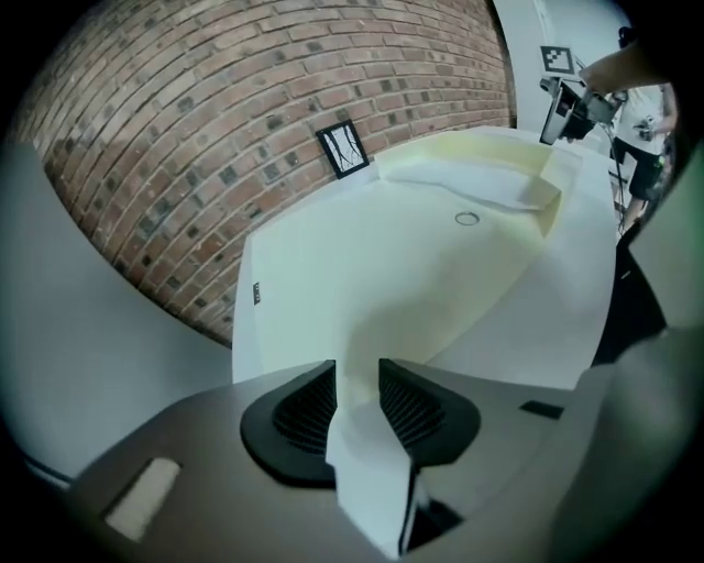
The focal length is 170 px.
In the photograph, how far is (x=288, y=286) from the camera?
22.0 cm

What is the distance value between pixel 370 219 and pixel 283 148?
37.0 cm

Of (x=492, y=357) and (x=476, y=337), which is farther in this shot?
(x=476, y=337)

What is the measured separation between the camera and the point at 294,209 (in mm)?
430

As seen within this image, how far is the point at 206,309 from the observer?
482mm

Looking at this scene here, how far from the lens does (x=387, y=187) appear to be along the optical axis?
297 millimetres

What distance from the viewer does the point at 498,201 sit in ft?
0.56

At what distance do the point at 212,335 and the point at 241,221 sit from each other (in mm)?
498

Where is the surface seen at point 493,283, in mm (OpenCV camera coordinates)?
(122, 4, 122)

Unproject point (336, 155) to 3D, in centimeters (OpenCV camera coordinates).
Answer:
(-5.5, -35.8, 41.6)

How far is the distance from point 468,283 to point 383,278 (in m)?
0.08

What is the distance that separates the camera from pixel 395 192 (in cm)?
27.3

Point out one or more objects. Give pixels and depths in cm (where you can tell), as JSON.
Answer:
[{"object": "small framed marker card", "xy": [343, 148], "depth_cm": 41.3}, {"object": "pale yellow folder", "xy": [418, 254], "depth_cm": 17.1}, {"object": "small ring", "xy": [468, 219]}]

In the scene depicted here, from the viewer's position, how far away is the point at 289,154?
0.38 meters

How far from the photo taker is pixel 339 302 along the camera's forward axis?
0.562ft

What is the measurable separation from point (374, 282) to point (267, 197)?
0.43 m

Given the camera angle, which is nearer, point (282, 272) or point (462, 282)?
point (462, 282)

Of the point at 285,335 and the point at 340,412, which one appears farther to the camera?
the point at 285,335
